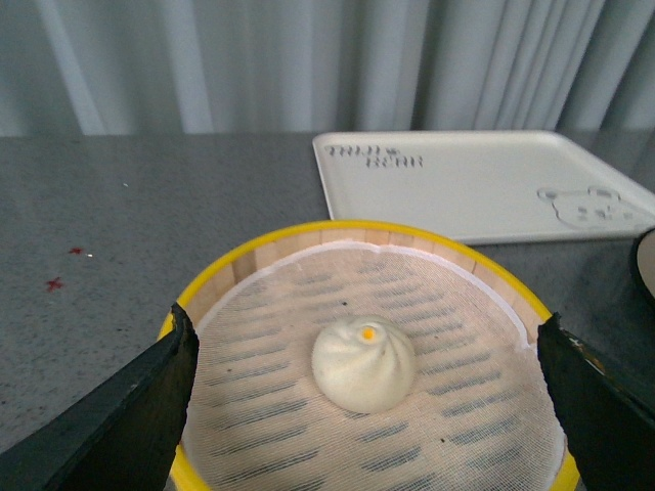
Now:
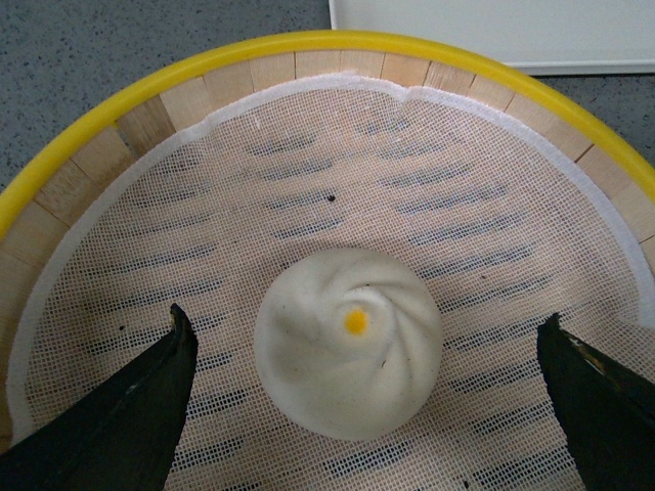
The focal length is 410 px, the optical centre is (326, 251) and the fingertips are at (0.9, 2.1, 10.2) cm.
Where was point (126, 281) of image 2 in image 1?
[230, 347]
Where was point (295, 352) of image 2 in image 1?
[338, 352]
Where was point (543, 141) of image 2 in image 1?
[454, 265]
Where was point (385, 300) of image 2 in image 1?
[381, 325]
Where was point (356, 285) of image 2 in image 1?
[366, 321]
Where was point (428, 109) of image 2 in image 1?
[392, 257]
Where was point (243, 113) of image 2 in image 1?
[292, 261]
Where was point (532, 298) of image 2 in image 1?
[466, 347]
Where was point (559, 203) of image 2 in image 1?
[471, 297]
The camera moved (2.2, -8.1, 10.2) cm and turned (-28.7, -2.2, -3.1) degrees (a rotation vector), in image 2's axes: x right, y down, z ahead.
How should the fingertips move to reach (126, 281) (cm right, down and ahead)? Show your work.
In image 1: (230, 347)
Lens distortion: small
With the camera's turn undone = (230, 347) rotated by (28.7, 2.2, 3.1) degrees = (246, 132)
Shift in y = 132 - 281 = -149 px
Pixels from centre = 132 - 251 = -119 px
Depth = (focal length × move down - pixels from centre × move ahead) / shift = (410 × (-8.1) - (-119) × 10.2) / (-149) = (-3321 - (-1213.8)) / (-149) = -2107.2 / (-149) = 14.1 cm
Right of the camera = (x - centre x) × depth / focal length = (126 - 326) × 14.1 / 410 = -6.9 cm
Down from the camera = (y - centre y) × depth / focal length = (281 - 251) × 14.1 / 410 = 1.0 cm
Offset = (right, down, depth) - fingertips = (-6.9, 1.0, 14.1) - (0.9, 2.1, 10.2) = (-7.8, -1.1, 3.9) cm
Between the fingers? no
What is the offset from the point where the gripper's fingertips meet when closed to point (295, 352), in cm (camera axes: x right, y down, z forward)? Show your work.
In image 1: (338, 352)
Lens distortion: small
With the camera's turn undone = (338, 352) rotated by (28.7, 2.2, 3.1) degrees = (354, 143)
Shift in y = 143 - 352 = -209 px
Pixels from centre = 143 - 251 = -108 px
Depth = (focal length × move down - pixels from centre × move ahead) / shift = (410 × (-8.1) - (-108) × 10.2) / (-209) = (-3321 - (-1101.6)) / (-209) = -2219.4 / (-209) = 10.6 cm
Right of the camera = (x - centre x) × depth / focal length = (295 - 326) × 10.6 / 410 = -0.8 cm
Down from the camera = (y - centre y) × depth / focal length = (352 - 251) × 10.6 / 410 = 2.6 cm
Offset = (right, down, depth) - fingertips = (-0.8, 2.6, 10.6) - (0.9, 2.1, 10.2) = (-1.7, 0.5, 0.4) cm
Between the fingers? yes
